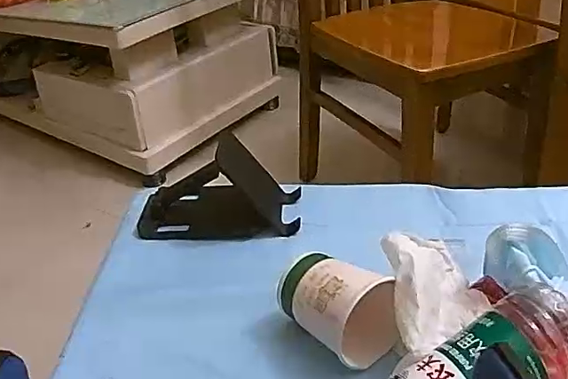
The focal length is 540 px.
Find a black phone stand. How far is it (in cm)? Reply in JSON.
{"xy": [246, 208], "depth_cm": 51.2}
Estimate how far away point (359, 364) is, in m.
0.35
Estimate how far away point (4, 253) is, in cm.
133.6
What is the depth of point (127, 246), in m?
0.50
